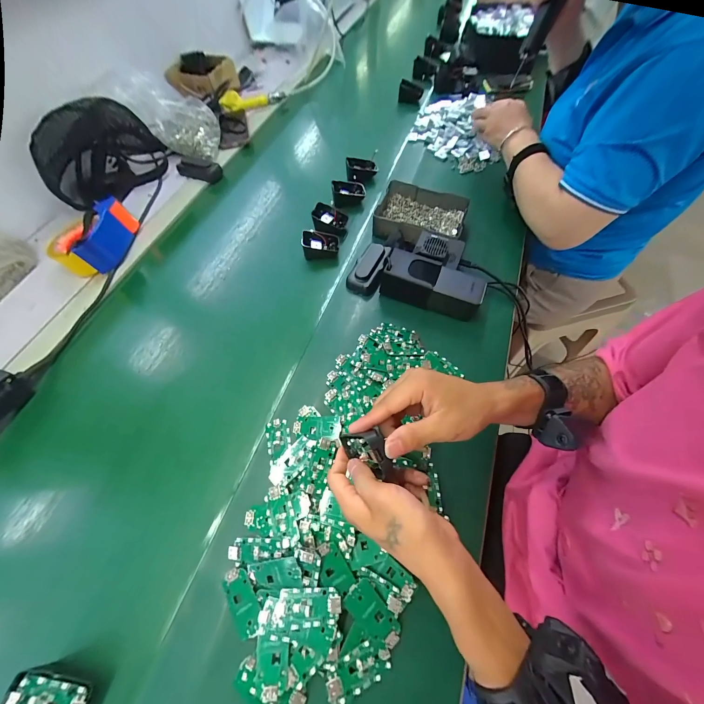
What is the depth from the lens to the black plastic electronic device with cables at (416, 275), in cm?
50.2
